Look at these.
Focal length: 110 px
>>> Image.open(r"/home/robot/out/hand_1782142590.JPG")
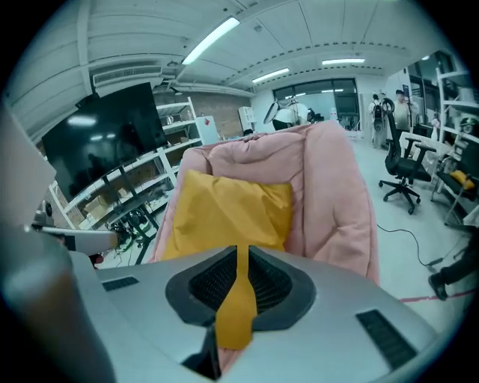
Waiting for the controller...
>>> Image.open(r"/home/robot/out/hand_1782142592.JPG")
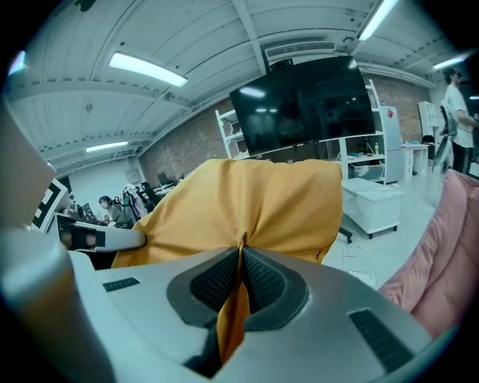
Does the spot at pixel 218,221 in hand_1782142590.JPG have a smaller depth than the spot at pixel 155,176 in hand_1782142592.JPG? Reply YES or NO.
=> YES.
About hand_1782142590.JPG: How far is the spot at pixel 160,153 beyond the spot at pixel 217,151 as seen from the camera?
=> 130.9 cm.
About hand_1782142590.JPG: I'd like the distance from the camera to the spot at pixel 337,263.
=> 16.3 cm.
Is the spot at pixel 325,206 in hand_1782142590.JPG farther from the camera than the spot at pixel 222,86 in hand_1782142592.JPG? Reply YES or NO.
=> NO.
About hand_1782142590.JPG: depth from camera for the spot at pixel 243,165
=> 40.4 cm.
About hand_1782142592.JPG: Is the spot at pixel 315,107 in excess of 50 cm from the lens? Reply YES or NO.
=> YES.
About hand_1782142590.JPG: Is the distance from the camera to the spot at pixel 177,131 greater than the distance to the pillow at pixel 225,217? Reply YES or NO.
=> YES.
